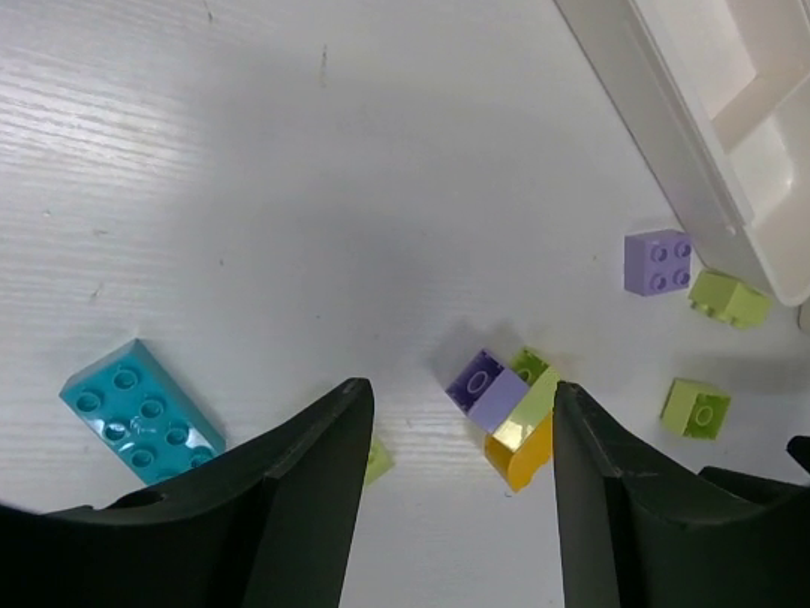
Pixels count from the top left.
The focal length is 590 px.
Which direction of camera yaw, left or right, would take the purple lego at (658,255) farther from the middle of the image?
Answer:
left
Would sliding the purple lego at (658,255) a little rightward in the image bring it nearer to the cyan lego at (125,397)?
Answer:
no
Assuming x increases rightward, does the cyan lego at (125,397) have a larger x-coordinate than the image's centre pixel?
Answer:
no
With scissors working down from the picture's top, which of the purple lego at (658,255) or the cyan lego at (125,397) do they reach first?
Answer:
the purple lego
